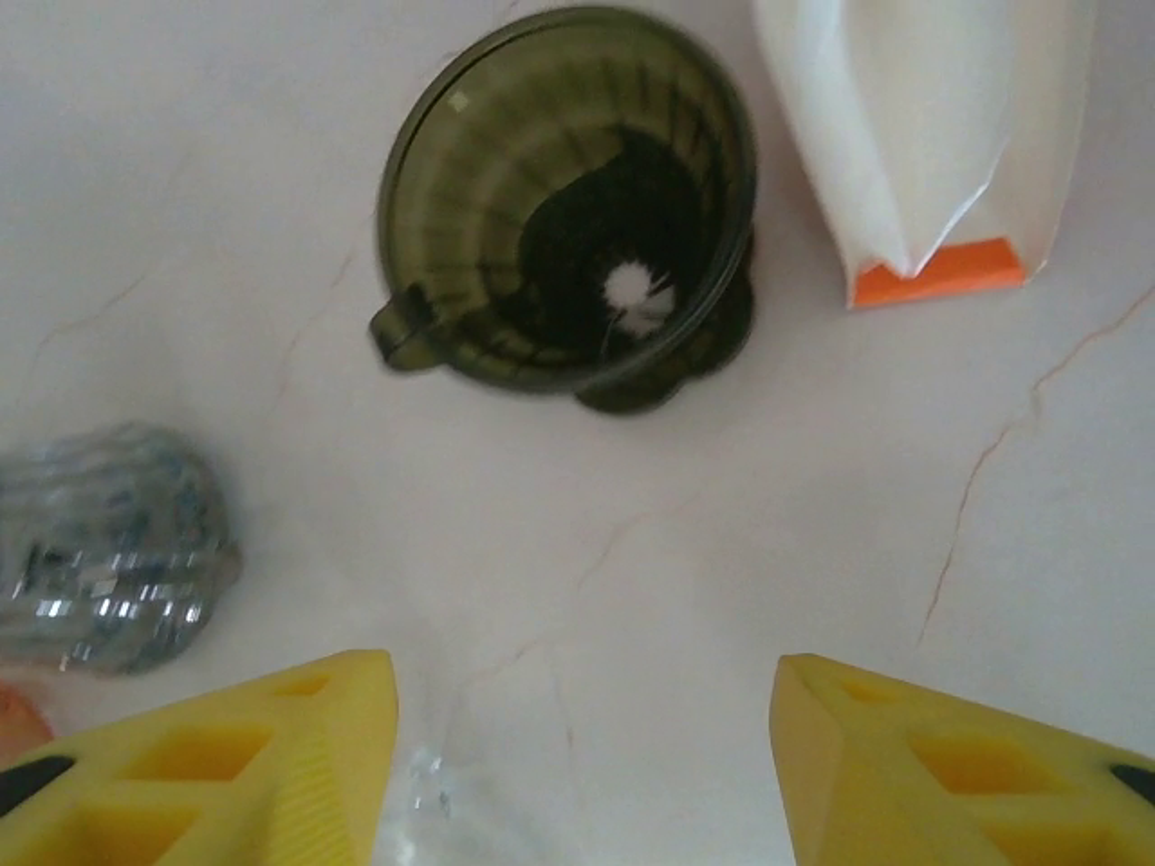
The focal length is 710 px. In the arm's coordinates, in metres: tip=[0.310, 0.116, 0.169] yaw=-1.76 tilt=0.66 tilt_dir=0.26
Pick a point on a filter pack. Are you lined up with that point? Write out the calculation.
Filter pack: at (921, 127)
Where the gripper would land if lowered vertically: (728, 583)
Offset right in the picture ≈ 0.057 m
Offset up in the picture ≈ 0.117 m
Picture right, in the arm's axes = (cos(yaw), sin(yaw)) = (cos(-1.76), sin(-1.76)) = (-0.188, -0.982)
Picture up, in the arm's axes = (-sin(yaw), cos(yaw)) = (0.982, -0.188)
Move = offset right × picture right + offset up × picture up = 0.057 × (-0.188, -0.982) + 0.117 × (0.982, -0.188) = (0.104, -0.078) m
Target = tip + move = (0.310, 0.116) + (0.104, -0.078) = (0.414, 0.038) m
Length of the move = √(0.104² + (-0.078)²) = 0.130 m
Lined up (within 0.02 m)? 0.130 ≥ 0.02, so no
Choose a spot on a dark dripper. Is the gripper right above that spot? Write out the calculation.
Dark dripper: at (569, 199)
Where the gripper would land if lowered vertically: (728, 583)
Offset right in the picture ≈ -0.046 m
Offset up in the picture ≈ 0.127 m
Picture right, in the arm's axes = (cos(yaw), sin(yaw)) = (cos(-1.76), sin(-1.76)) = (-0.188, -0.982)
Picture up, in the arm's axes = (-sin(yaw), cos(yaw)) = (0.982, -0.188)
Move = offset right × picture right + offset up × picture up = -0.046 × (-0.188, -0.982) + 0.127 × (0.982, -0.188) = (0.133, 0.021) m
Target = tip + move = (0.310, 0.116) + (0.133, 0.021) = (0.443, 0.137) m
Length of the move = √(0.133² + 0.021²) = 0.135 m
Lined up (within 0.02 m)? 0.135 ≥ 0.02, so no
